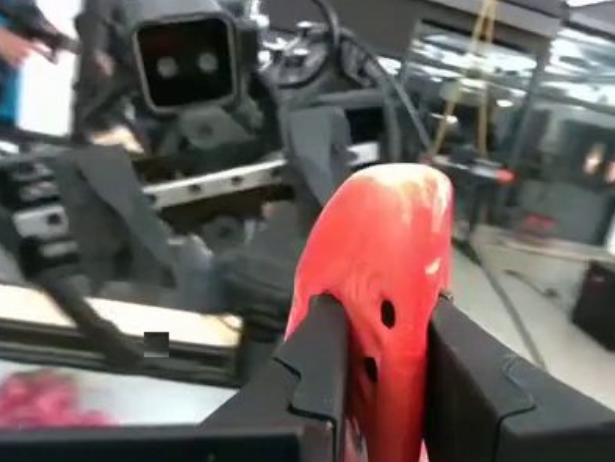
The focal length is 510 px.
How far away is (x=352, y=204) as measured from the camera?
0.310 feet

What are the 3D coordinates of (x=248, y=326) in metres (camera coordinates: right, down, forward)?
(-0.063, 0.103, 0.557)

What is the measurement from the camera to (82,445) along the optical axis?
0.04 meters

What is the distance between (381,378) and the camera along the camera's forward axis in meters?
0.09

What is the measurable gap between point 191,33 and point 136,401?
1.271 feet

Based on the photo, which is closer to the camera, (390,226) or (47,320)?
(390,226)

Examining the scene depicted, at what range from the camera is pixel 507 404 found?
0.06 meters

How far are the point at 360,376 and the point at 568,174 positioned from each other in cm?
523.1

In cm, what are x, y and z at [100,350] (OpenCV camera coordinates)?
(-21.3, 12.3, 54.0)

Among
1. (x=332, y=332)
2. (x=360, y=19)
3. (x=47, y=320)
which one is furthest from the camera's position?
(x=360, y=19)

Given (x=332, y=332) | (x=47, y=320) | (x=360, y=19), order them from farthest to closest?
1. (x=360, y=19)
2. (x=47, y=320)
3. (x=332, y=332)

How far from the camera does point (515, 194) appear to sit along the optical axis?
4682 mm

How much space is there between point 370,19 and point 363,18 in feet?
0.18

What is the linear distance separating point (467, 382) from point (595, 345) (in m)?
3.57

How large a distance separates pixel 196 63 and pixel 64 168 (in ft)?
0.25

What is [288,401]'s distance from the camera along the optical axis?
0.206ft

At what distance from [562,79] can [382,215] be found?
511.3cm

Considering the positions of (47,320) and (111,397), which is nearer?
(111,397)

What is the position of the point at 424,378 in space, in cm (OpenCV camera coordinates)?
(2.0, 2.5, 8.4)

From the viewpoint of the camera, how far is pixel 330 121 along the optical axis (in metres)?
0.25

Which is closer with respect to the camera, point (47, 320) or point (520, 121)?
point (47, 320)

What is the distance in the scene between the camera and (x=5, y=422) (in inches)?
16.35

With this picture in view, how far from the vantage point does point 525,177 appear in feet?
15.25
